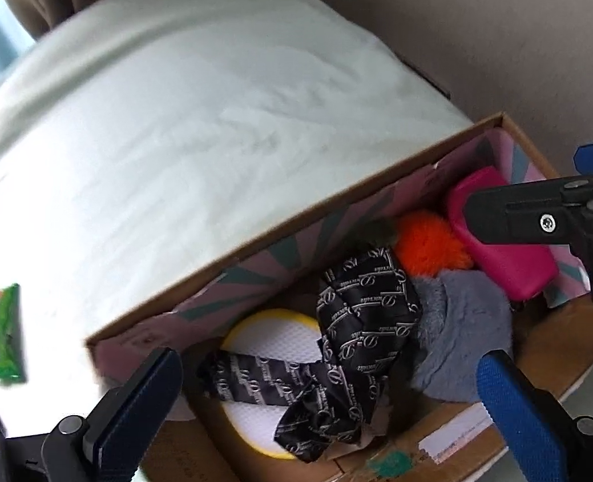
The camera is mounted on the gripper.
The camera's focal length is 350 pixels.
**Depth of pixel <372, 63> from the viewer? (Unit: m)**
0.355m.

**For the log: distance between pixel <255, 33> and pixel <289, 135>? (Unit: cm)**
17.7cm.

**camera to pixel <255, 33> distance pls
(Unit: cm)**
38.7cm.

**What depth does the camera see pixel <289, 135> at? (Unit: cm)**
33.0cm.

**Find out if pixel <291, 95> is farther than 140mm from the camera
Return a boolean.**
True

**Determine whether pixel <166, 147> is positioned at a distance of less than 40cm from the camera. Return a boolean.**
True

